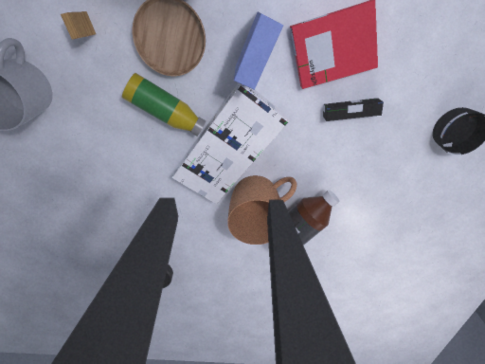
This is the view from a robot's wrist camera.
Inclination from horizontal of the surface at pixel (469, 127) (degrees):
1°
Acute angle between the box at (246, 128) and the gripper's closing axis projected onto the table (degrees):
54°
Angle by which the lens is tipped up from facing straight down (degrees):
32°
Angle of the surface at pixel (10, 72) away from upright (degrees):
1°
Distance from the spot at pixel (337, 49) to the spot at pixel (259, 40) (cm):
14.7 centimeters
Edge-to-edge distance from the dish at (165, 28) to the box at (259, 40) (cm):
5.0 centimeters
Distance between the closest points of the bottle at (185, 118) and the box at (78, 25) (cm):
7.4 centimeters
